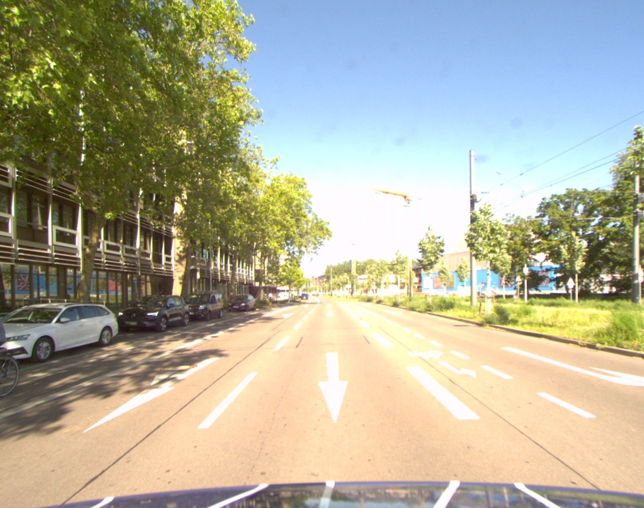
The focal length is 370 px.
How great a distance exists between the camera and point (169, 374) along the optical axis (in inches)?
314

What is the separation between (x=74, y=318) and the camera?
1086cm

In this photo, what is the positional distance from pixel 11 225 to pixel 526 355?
23.4 m

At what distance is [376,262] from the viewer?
4899 cm

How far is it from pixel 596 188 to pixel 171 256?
184 ft

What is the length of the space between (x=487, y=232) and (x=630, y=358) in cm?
1135

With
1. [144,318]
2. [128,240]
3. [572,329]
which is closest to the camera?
[572,329]

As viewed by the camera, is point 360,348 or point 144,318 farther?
point 144,318

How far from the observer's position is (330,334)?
46.6 feet

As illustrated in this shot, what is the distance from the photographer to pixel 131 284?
32631 mm

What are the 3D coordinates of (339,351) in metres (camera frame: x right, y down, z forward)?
(0.47, 2.73, 9.89)

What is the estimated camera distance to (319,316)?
2414 centimetres

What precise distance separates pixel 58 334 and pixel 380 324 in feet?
41.0

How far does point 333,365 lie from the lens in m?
8.04

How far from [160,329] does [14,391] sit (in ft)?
31.6

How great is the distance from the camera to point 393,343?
37.1 ft

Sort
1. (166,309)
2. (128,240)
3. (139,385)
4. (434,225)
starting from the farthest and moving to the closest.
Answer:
(128,240), (434,225), (166,309), (139,385)

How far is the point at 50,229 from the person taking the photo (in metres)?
21.8

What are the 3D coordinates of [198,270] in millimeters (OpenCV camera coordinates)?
(-12913, 1950, 39016)

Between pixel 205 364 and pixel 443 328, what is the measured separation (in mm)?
9850

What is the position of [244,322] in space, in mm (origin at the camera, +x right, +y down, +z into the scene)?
(-4463, 4054, 21141)

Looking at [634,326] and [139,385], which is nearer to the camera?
[139,385]

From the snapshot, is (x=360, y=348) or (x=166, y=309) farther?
(x=166, y=309)
